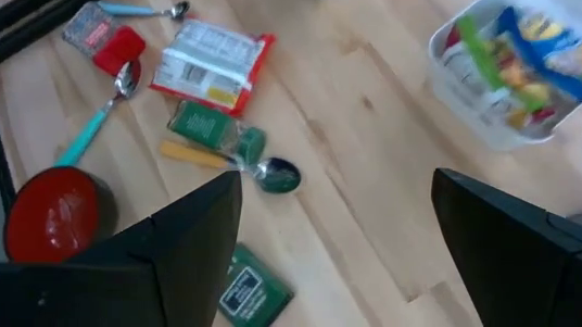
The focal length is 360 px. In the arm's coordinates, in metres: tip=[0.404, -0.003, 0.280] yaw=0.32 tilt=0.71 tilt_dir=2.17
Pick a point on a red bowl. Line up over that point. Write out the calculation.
Red bowl: pixel (64, 216)
Spot straight below the gripper: (382, 228)
Error right in the image ≈ -0.352 m
Error up in the image ≈ 0.010 m
Image right, in the arm's axes = (cos(yaw), sin(yaw)) = (cos(0.32), sin(0.32)) = (0.949, 0.315)
Image up, in the arm's axes = (-sin(yaw), cos(yaw)) = (-0.315, 0.949)
Move = error right × image right + error up × image up = -0.352 × (0.949, 0.315) + 0.010 × (-0.315, 0.949) = (-0.337, -0.101) m
New position = tip + move = (0.404, -0.003) + (-0.337, -0.101) = (0.067, -0.104) m
Length of the move = √((-0.337)² + (-0.101)²) = 0.352 m
Lined up already (within 0.02 m)? 0.352 ≥ 0.02, so no
